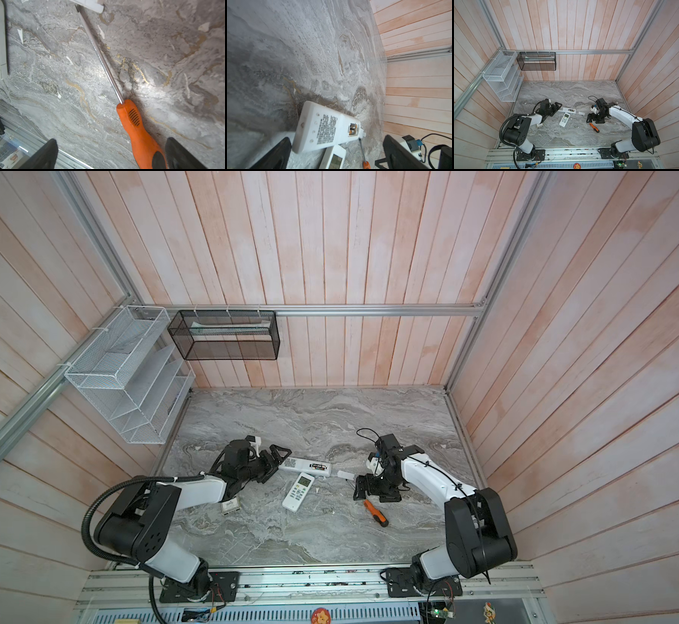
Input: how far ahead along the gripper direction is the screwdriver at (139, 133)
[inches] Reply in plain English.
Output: Looks like 0.8 inches.
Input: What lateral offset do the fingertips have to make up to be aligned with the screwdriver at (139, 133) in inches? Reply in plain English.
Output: It's 1.2 inches to the right.
